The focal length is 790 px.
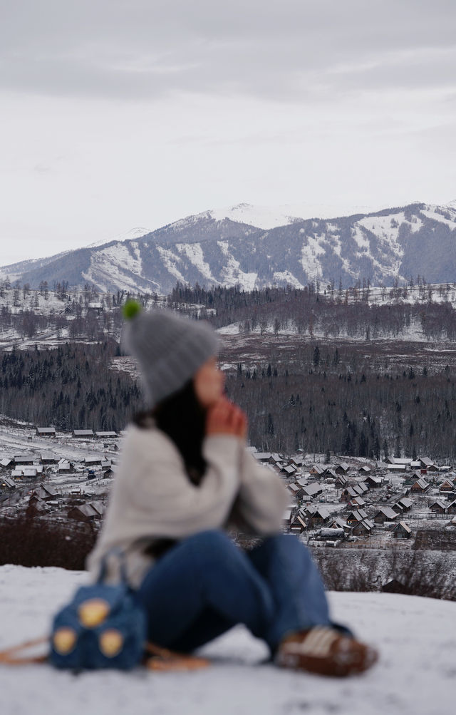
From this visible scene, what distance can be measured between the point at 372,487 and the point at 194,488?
69041 mm

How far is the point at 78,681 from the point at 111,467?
71347mm

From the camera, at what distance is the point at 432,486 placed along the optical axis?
71.1 metres

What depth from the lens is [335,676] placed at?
3.47 meters

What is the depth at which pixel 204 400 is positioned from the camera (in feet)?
12.4

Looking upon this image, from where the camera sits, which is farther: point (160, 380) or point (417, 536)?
point (417, 536)

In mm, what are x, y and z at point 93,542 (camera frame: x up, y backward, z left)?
(-3856, -16531, 2806)

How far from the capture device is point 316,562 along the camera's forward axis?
30.0 metres

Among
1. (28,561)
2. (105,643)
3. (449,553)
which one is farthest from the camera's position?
(449,553)

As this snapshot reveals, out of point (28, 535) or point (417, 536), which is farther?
point (417, 536)

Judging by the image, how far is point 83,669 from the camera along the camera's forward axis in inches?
135

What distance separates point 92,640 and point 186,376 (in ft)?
4.04

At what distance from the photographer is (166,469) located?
11.6 ft

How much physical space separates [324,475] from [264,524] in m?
75.3

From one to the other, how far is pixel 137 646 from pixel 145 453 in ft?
2.76

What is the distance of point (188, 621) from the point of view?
146 inches

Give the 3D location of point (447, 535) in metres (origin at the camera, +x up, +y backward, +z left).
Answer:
(-10.70, -47.53, -13.20)

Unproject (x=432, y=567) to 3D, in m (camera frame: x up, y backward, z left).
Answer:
(-8.68, -32.66, -8.43)

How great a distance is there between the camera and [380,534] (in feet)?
159

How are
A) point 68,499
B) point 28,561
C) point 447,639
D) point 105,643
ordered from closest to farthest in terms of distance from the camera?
point 105,643 → point 447,639 → point 28,561 → point 68,499

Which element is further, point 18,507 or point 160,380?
point 18,507

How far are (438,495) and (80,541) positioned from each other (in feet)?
180

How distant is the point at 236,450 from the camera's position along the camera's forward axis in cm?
373
